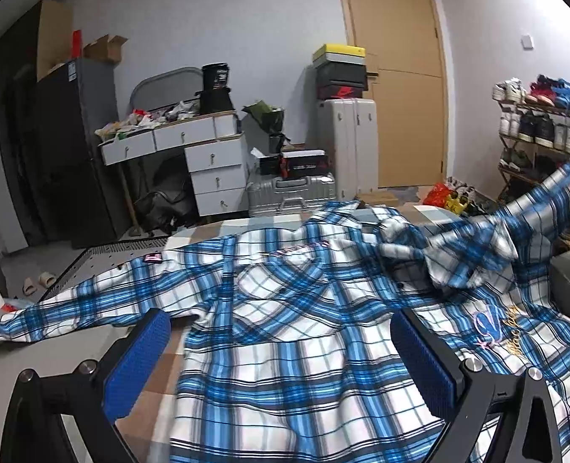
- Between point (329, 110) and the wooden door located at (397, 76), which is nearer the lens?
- point (329, 110)
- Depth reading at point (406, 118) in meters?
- 1.84 metres
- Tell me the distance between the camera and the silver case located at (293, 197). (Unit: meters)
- 1.33 metres
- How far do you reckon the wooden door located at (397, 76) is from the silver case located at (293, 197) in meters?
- 1.42 metres
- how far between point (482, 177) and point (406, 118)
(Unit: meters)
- 0.78 metres
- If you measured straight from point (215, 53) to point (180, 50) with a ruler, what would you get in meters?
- 0.28 metres
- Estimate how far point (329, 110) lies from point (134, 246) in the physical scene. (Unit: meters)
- 1.51 metres
